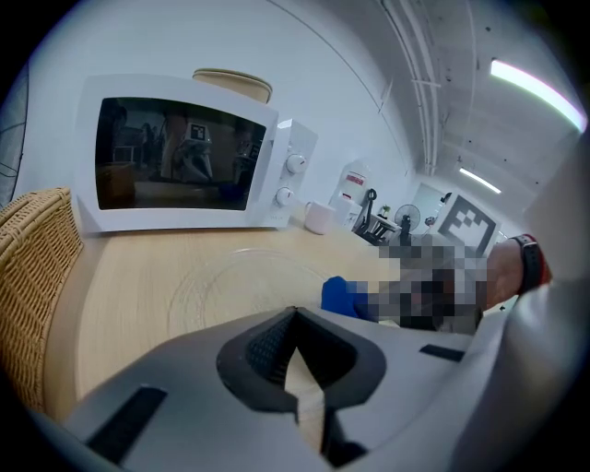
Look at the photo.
camera to the spot at pixel 255,148 distance pls
Round it. -> approximately 22 cm
Out of the spot at pixel 246,270 and the spot at pixel 394,172, which is closer in? -> the spot at pixel 246,270
How far off is the spot at pixel 395,157 from whoever took this picture? Round it. -> approximately 209 cm
How distant is the spot at pixel 394,172 from the spot at pixel 255,148? Round it. -> approximately 320 cm
Tell me how far into the scene the spot at pixel 272,184 sits, measured from the camera. Round it. -> approximately 26 cm
i need the depth for the spot at pixel 380,209
Round it. -> approximately 277 cm
Guess how far the spot at pixel 259,281 is from the lens. Round it. -> approximately 20 cm
